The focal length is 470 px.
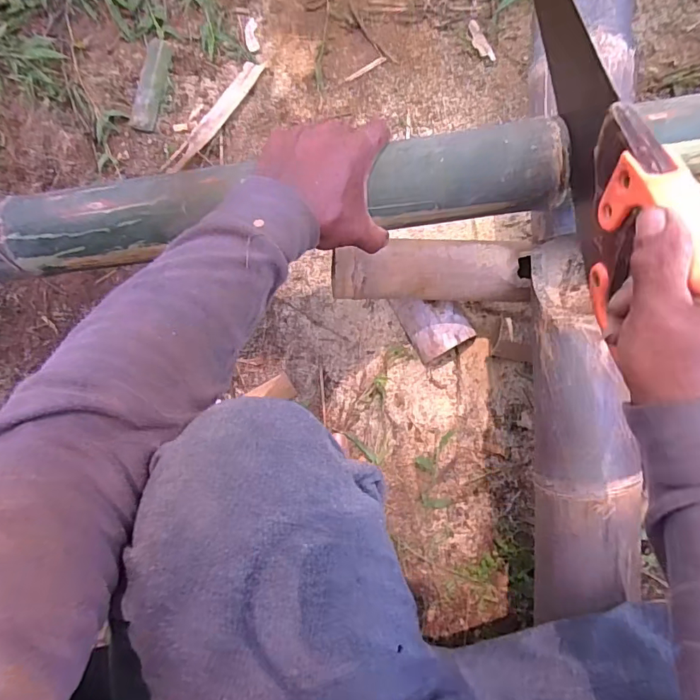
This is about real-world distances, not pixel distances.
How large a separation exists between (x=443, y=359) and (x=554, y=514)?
0.227m

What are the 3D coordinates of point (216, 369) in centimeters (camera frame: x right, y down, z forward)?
(-8.4, 1.2, 29.6)

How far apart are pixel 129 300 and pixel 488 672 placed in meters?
0.407

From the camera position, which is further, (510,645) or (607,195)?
(510,645)

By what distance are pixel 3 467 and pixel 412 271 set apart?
1.352ft

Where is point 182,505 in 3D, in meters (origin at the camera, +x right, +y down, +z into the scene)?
(-0.072, 0.067, 0.202)

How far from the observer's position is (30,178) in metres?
0.683

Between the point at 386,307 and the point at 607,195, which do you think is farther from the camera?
the point at 386,307

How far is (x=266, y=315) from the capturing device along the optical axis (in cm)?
64.2

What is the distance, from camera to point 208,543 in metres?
0.191

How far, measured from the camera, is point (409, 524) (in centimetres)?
58.4

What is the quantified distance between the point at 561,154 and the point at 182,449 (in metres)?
0.357

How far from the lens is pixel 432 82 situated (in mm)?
686

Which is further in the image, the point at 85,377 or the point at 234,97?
the point at 234,97

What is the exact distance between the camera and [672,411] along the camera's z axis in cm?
25.1

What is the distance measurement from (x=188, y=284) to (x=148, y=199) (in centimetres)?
17.4

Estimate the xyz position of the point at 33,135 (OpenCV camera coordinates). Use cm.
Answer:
(-46.8, -31.7, 69.1)

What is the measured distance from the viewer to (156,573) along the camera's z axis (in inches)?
7.68

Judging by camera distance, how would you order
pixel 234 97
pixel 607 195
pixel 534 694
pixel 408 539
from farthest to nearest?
pixel 234 97
pixel 408 539
pixel 534 694
pixel 607 195

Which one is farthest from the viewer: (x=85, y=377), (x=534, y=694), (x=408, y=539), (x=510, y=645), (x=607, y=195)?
(x=408, y=539)

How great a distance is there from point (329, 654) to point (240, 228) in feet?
0.817

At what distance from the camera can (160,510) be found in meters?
0.205

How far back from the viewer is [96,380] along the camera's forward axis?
0.233 meters
